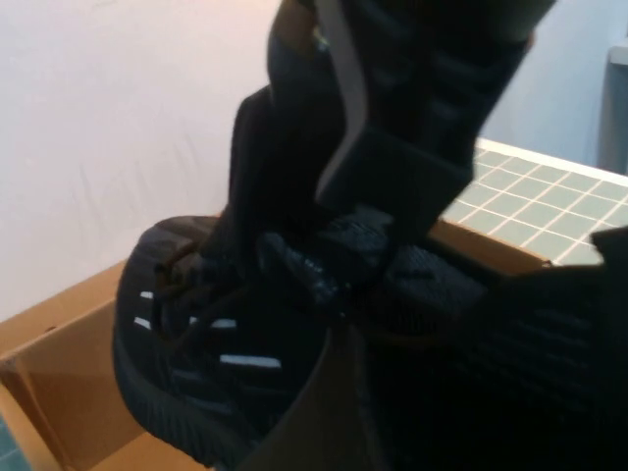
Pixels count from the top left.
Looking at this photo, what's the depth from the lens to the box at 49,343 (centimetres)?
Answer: 40.3
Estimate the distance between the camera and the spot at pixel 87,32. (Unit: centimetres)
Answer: 50.2
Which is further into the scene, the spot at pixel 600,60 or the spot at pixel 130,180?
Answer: spot at pixel 600,60
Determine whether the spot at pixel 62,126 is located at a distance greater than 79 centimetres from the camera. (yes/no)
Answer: No
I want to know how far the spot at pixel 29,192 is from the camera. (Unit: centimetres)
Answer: 51.8
